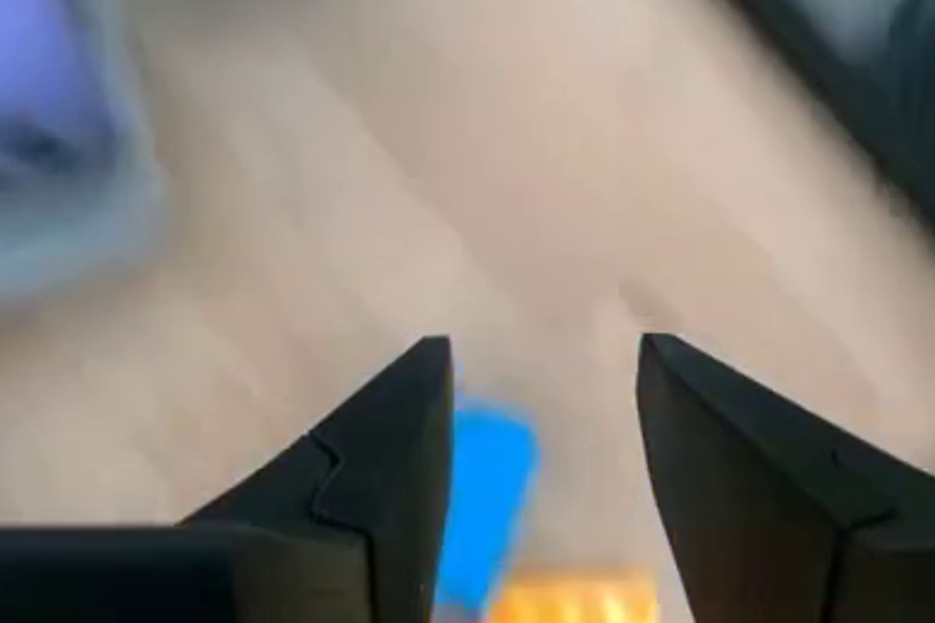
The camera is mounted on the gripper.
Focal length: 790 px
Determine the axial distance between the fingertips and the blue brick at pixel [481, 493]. 0.121 meters.
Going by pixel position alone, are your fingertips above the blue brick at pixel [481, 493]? Yes.
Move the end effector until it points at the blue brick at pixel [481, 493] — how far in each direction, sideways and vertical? Left 0.006 meters, then down 0.120 meters.
